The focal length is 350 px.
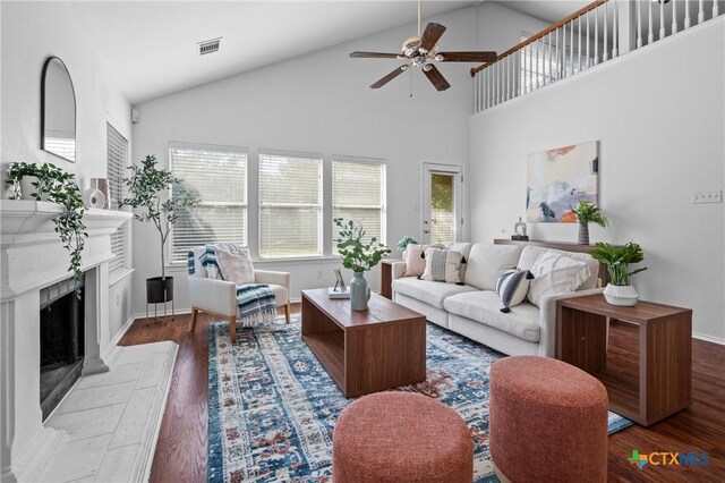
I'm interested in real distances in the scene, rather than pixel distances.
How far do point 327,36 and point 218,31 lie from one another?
6.35ft

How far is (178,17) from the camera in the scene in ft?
9.28

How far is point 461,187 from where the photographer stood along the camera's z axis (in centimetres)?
645

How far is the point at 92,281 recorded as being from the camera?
2707mm

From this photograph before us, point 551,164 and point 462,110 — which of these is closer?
point 551,164

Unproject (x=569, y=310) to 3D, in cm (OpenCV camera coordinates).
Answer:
(146, 48, 247)

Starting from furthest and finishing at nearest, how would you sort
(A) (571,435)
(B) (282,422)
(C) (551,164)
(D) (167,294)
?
1. (C) (551,164)
2. (D) (167,294)
3. (B) (282,422)
4. (A) (571,435)

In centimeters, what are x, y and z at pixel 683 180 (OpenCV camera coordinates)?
(338, -64, 368)

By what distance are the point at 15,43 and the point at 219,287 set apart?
223 centimetres

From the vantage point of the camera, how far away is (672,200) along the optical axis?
3773 millimetres

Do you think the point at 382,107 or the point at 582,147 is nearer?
the point at 582,147

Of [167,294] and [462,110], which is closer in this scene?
[167,294]

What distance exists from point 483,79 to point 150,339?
253 inches

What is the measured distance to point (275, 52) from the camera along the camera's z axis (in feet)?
14.9

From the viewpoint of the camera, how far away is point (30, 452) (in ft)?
5.39

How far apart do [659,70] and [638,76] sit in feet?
0.72

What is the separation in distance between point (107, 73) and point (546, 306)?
436cm

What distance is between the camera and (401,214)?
591 cm

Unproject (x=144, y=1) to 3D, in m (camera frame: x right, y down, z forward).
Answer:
(-1.54, -1.70, 2.48)

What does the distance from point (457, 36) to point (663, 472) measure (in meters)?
6.61

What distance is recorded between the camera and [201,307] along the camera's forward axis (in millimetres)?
3629

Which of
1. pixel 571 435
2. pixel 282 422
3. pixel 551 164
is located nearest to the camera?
pixel 571 435

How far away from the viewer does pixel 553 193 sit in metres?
4.98
